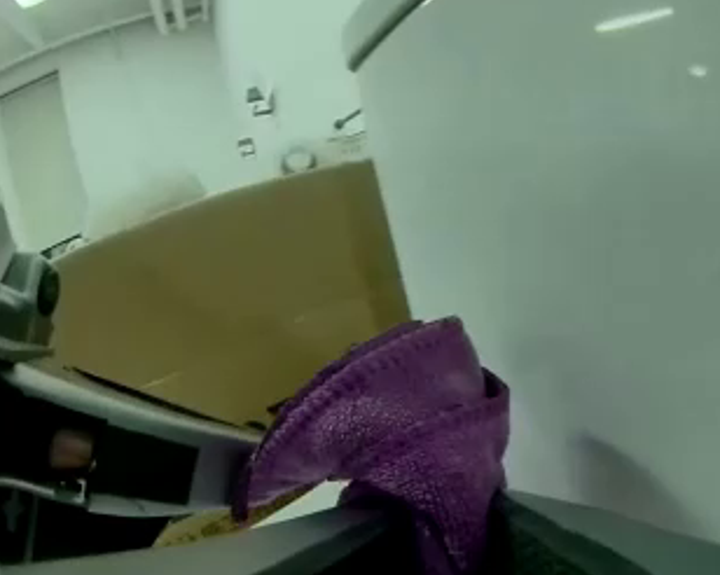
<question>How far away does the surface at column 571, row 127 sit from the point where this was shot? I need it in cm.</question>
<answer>7.7 cm</answer>
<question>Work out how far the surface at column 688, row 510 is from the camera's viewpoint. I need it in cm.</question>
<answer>6.8 cm</answer>
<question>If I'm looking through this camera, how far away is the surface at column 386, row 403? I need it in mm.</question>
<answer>93 mm</answer>
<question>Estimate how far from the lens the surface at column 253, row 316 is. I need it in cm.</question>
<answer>32.4 cm</answer>
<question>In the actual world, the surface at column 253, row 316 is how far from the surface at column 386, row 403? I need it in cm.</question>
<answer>25.3 cm</answer>
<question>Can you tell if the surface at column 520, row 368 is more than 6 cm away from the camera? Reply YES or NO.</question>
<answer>YES</answer>
